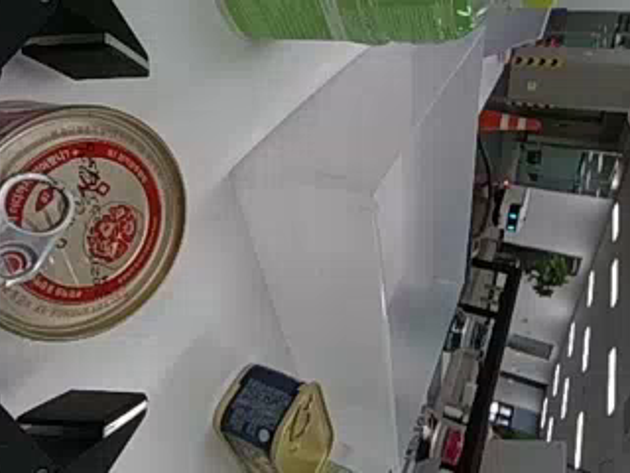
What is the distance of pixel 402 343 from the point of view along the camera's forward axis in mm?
535

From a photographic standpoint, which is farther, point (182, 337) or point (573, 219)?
point (573, 219)

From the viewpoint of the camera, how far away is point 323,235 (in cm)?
24.4

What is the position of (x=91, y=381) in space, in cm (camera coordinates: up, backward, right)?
(-6.8, -20.8, -10.4)

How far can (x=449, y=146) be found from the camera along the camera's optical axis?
1.482ft

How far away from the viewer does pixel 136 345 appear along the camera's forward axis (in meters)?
0.23

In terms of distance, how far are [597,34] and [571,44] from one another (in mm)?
541

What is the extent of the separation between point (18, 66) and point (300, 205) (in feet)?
0.43

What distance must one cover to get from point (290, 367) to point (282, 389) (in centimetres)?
6.8

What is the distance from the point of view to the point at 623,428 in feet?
19.14

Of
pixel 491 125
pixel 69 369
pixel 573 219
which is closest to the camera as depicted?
pixel 69 369

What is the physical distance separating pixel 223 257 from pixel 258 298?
55 millimetres

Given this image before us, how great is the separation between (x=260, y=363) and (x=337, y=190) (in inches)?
6.83

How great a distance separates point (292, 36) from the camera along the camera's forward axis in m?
0.23

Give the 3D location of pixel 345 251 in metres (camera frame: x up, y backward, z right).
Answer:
(-0.008, -0.242, 0.018)

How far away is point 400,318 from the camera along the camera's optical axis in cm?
56.1

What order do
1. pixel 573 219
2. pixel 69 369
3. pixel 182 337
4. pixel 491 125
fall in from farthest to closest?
pixel 573 219, pixel 491 125, pixel 182 337, pixel 69 369

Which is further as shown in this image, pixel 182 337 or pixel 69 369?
pixel 182 337

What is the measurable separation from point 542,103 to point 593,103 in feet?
2.81

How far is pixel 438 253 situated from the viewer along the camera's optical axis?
0.56 meters

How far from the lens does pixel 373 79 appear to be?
1.016 feet

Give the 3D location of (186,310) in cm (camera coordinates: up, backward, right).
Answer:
(-4.2, -25.2, -7.3)
